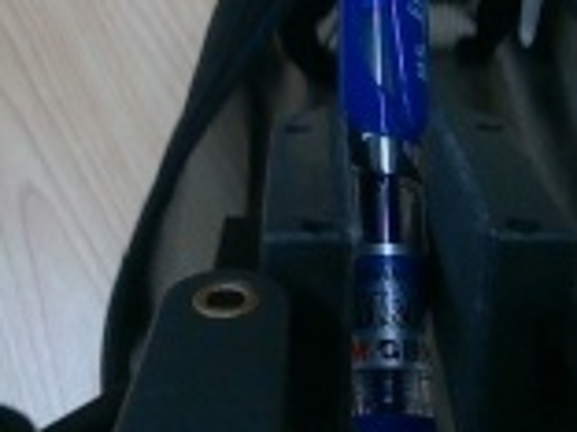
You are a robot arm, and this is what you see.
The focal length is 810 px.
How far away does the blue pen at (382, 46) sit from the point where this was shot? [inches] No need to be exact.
4

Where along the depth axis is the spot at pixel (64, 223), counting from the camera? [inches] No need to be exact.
9

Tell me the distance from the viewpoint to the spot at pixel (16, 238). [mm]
223

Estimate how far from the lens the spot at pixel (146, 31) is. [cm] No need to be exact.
25

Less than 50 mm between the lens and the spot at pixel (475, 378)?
no

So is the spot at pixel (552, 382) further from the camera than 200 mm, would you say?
no

